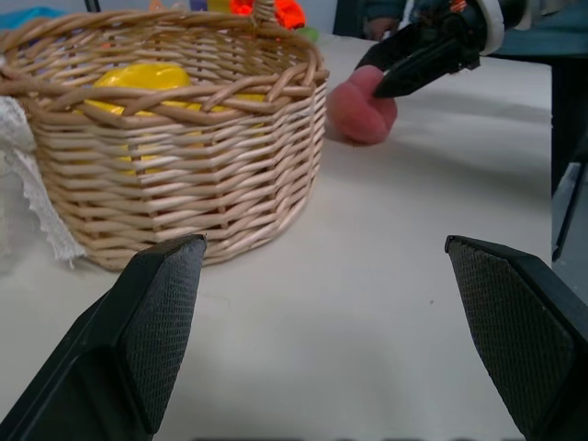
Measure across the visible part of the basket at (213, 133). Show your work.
Real size ≈ 15.0 cm
Opposite edges: (38, 146), (323, 125)
Size in pixels = √((323 − 38)² + (146 − 125)²) = 286 px
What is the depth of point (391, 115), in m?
0.331
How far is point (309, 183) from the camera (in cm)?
23.6
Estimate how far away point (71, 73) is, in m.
0.256
